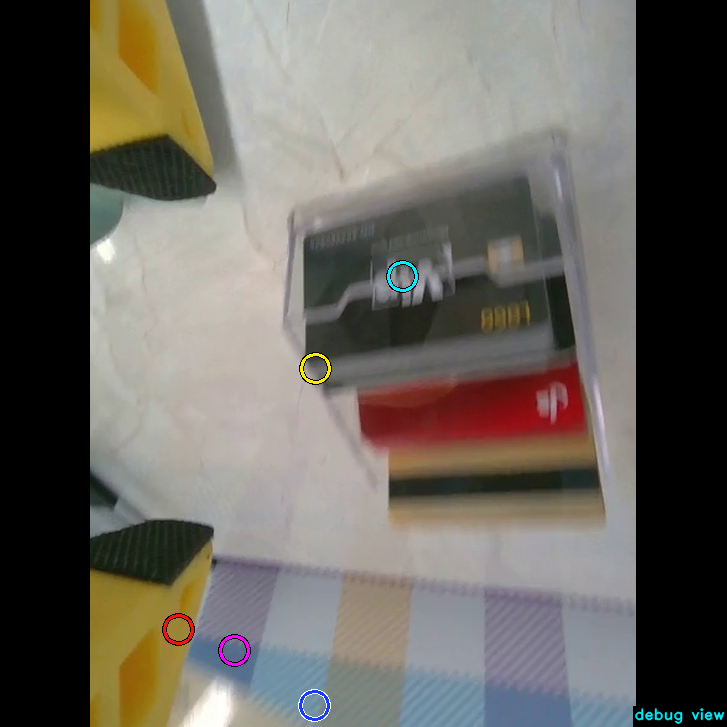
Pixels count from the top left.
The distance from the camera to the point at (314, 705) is fifty-five centimetres.
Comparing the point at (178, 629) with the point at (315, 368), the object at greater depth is the point at (315, 368).
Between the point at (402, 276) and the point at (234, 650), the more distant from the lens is the point at (234, 650).
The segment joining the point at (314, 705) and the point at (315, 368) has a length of fifty-three centimetres.
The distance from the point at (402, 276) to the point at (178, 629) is twelve centimetres.
